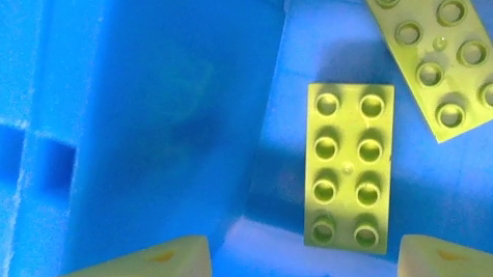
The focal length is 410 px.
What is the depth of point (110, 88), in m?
0.07
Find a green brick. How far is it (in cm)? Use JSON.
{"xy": [435, 34], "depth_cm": 14.3}
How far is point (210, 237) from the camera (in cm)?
14.5
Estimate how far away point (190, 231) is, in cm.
12.5
